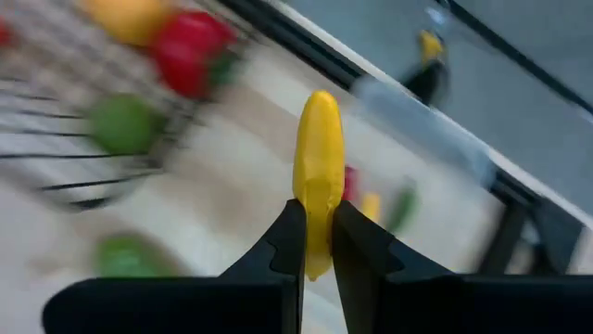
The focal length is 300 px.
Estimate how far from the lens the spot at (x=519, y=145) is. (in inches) 56.3
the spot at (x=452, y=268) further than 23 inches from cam No
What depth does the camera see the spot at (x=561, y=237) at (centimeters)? 30.1
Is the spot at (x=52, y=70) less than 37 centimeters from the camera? Yes
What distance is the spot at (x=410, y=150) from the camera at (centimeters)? 30.8
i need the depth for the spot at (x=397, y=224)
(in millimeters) 288
